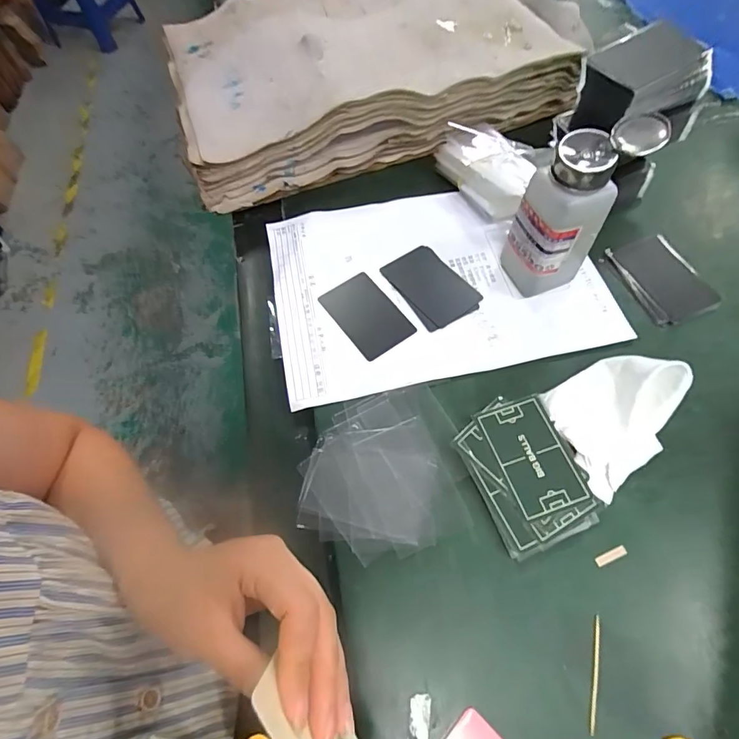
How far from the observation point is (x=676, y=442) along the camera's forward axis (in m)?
0.321

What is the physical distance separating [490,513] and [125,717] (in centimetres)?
25.6

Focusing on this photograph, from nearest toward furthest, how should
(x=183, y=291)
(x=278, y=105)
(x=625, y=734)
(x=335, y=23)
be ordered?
(x=625, y=734)
(x=278, y=105)
(x=335, y=23)
(x=183, y=291)

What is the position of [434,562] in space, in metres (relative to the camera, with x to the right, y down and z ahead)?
(0.044, 0.131, 0.295)

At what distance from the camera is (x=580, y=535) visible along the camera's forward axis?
299mm

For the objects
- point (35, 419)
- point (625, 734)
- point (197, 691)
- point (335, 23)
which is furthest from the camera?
point (335, 23)

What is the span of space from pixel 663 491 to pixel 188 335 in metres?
1.275

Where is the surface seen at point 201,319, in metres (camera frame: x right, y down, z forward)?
(-0.523, -0.157, 1.359)

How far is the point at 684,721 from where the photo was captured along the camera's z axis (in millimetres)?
252

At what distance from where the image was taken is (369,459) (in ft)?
1.086

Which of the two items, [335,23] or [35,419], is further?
[335,23]

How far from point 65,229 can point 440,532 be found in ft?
5.669

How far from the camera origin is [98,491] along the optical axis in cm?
35.7

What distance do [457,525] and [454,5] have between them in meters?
0.578

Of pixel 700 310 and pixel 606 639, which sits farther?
pixel 700 310

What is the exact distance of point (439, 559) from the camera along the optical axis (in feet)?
0.969

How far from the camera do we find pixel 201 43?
1.614 ft

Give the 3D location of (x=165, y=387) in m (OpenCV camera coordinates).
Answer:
(-0.583, 0.051, 1.243)

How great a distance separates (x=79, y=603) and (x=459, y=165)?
18.14 inches

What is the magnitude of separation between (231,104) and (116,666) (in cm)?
48.7

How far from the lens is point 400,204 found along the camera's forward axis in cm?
45.0

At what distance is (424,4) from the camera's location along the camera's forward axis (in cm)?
50.9

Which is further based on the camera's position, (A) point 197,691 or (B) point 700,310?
(B) point 700,310
